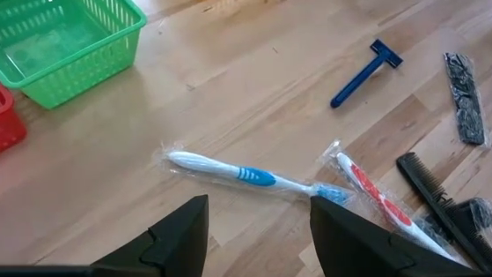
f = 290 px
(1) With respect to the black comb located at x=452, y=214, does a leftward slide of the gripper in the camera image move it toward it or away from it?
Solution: away from it
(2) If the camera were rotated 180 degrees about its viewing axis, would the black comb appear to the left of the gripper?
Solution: yes
